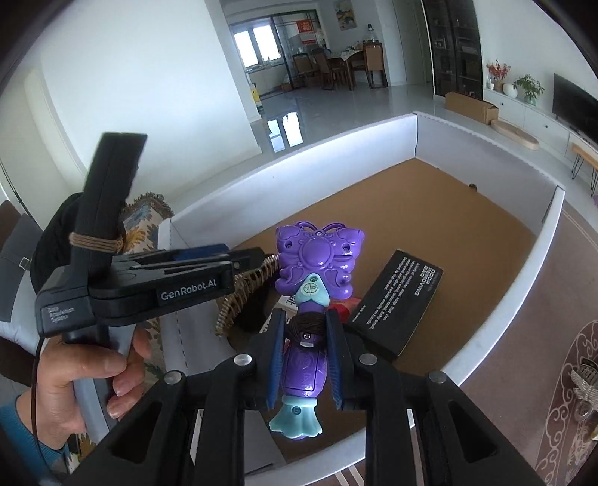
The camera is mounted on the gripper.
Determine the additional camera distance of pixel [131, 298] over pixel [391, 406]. Approximately 0.034 m
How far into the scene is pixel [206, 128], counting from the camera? Approximately 1.461 m
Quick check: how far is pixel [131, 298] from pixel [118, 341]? Approximately 0.036 m
